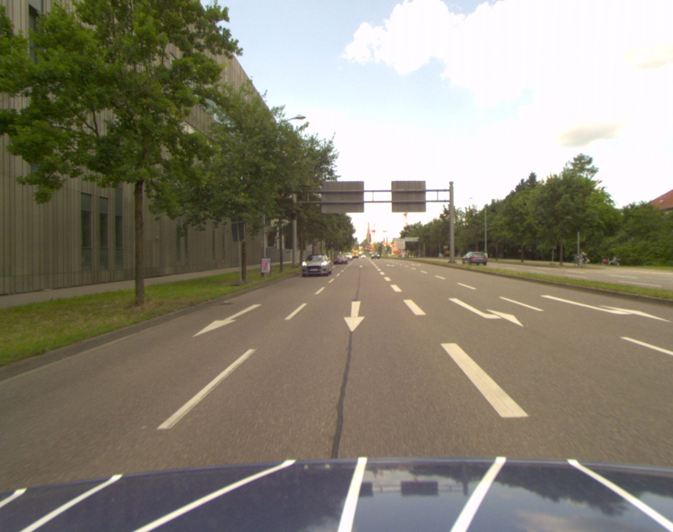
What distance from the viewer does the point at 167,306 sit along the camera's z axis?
12569mm

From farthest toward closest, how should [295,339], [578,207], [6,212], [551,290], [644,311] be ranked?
[578,207] → [6,212] → [551,290] → [644,311] → [295,339]

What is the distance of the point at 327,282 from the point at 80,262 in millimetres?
11636

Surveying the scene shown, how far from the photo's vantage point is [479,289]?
50.1 ft

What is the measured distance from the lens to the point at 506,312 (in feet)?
32.6

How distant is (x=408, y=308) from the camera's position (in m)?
11.4

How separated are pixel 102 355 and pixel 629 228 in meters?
50.2

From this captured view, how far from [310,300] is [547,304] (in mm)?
7581

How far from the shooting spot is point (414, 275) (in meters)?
24.7

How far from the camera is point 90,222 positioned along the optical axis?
2037 cm

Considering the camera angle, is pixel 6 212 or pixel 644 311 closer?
pixel 644 311

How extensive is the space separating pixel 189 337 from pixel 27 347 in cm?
268

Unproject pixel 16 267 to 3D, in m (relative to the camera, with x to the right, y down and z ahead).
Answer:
(-11.89, 0.03, 16.27)

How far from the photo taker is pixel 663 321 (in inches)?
316

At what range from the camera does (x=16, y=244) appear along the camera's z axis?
16.1 meters

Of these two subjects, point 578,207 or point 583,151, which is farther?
point 583,151

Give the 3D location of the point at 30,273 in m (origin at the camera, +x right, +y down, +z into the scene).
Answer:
(-11.82, 0.27, 16.88)

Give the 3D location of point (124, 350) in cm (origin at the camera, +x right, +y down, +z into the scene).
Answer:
(-383, 154, 783)

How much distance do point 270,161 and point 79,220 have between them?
29.8 feet

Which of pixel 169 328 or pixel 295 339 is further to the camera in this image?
pixel 169 328

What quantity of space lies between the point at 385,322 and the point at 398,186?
99.8 feet

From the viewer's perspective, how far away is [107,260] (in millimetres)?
21644

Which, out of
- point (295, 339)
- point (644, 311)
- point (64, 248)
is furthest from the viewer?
point (64, 248)
